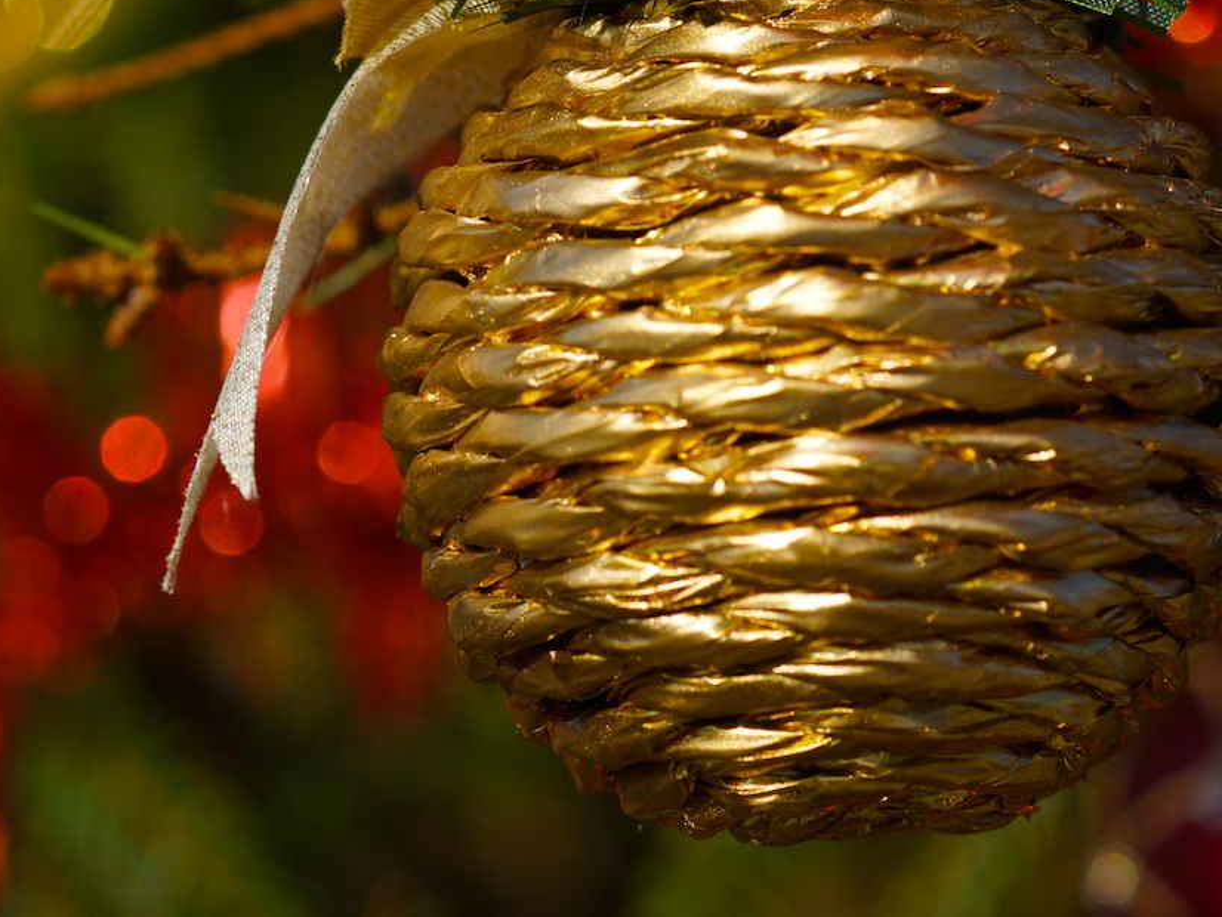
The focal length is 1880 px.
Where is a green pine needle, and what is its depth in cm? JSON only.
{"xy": [89, 231], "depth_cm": 16.9}
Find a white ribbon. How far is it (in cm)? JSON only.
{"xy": [342, 181], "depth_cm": 15.0}
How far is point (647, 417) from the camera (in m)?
0.12
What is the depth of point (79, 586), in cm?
23.3
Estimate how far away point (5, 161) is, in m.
0.25
